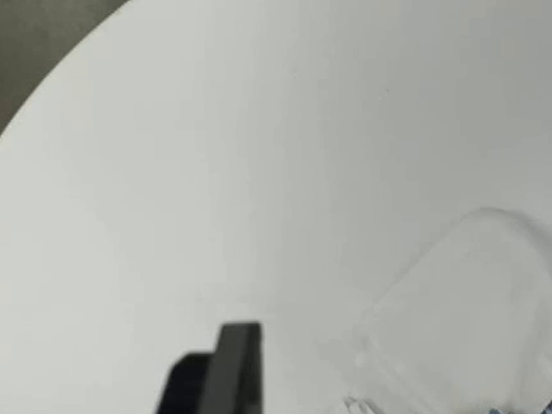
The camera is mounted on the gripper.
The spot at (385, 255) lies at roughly 0.691 metres from the camera.
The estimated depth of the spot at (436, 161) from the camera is 0.671 metres.
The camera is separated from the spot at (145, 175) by 0.700 metres.
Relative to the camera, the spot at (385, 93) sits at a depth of 0.664 metres.
